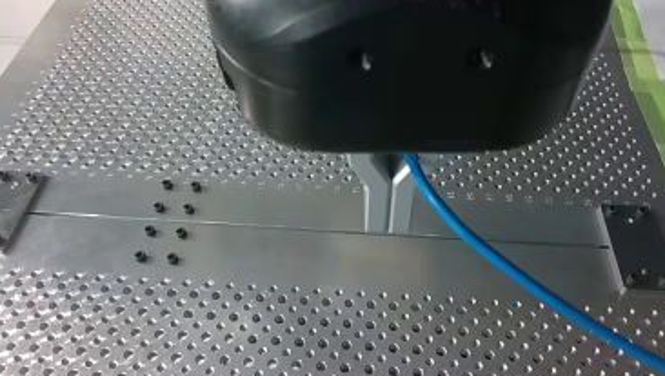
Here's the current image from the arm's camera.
farther item, the spot at (228, 186) vs the spot at (367, 322) - The spot at (228, 186).
the spot at (151, 278) camera depth - 20 inches.
far object the spot at (605, 100) vs the spot at (24, 193) - The spot at (605, 100).
